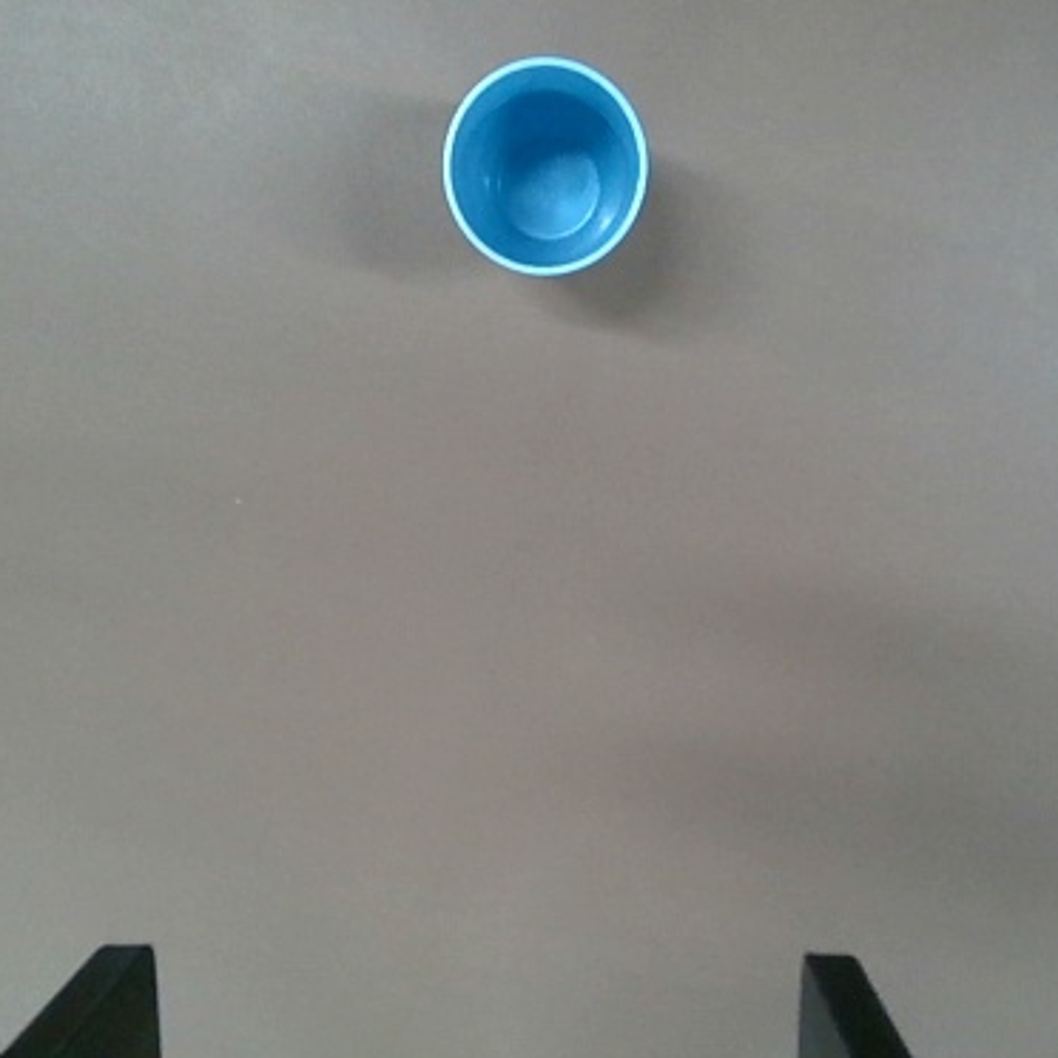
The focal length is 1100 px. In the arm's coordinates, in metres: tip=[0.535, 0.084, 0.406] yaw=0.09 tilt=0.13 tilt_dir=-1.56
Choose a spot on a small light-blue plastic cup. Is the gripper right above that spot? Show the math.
Small light-blue plastic cup: pixel (544, 166)
Spot straight below the gripper: (540, 501)
Error right in the image ~ 0.004 m
Error up in the image ~ 0.159 m
Image right, in the arm's axes = (cos(yaw), sin(yaw)) = (cos(0.09), sin(0.09)) = (0.996, 0.090)
Image up, in the arm's axes = (-sin(yaw), cos(yaw)) = (-0.090, 0.996)
Move = error right * image right + error up * image up = 0.004 * (0.996, 0.090) + 0.159 * (-0.090, 0.996) = (-0.010, 0.159) m
Goal = tip + move = (0.535, 0.084) + (-0.010, 0.159) = (0.525, 0.243) m
Length of the move = sqrt((-0.010)**2 + 0.159**2) = 0.159 m
Lined up (within 0.02 m)? 0.159 >= 0.02, so no
